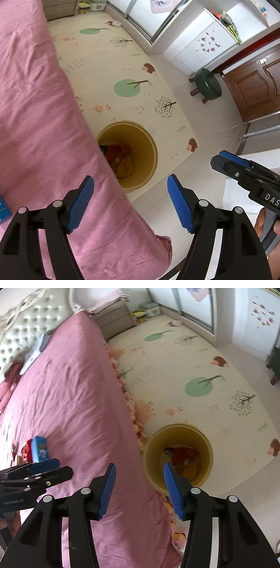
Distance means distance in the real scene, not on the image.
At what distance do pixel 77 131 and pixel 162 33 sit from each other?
1.113 m

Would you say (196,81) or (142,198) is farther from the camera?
(196,81)

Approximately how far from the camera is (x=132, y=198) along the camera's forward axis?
75.5cm

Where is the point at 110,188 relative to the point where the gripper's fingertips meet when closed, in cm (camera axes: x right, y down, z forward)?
(-4.5, 5.1, 10.3)

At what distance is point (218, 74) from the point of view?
5.784 ft

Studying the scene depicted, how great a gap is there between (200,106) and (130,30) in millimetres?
1087

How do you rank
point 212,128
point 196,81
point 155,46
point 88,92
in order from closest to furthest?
point 88,92 < point 155,46 < point 196,81 < point 212,128

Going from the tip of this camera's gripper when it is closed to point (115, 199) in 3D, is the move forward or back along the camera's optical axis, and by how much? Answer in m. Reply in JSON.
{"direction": "forward", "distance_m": 0.098}

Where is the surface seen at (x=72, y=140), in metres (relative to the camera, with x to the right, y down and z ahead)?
(-0.123, 0.001, 0.219)

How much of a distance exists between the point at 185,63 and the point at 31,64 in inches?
52.63

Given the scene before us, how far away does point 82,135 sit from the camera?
0.779 feet

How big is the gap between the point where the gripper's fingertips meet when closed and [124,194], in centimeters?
14.7

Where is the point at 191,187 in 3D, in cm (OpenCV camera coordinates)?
(42.9, 38.7, 99.6)

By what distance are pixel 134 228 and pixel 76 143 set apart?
0.678ft

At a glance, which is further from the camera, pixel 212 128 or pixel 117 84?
pixel 212 128

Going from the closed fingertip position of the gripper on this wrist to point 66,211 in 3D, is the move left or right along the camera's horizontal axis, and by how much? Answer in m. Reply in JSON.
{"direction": "left", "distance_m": 0.037}

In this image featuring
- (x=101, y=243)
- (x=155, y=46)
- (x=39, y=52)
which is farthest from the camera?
(x=155, y=46)

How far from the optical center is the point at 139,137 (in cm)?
61.7

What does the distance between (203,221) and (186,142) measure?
3.394 feet

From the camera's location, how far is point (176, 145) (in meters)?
0.981

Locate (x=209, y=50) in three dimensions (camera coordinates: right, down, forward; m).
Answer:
(0.649, -0.817, 0.875)

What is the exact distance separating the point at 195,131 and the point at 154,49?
86.3 cm

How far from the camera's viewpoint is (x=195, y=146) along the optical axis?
1070mm

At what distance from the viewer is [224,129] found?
142.7 cm

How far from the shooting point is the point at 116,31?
3.262ft

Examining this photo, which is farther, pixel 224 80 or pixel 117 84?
pixel 224 80

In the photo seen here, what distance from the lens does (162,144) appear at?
92.8cm
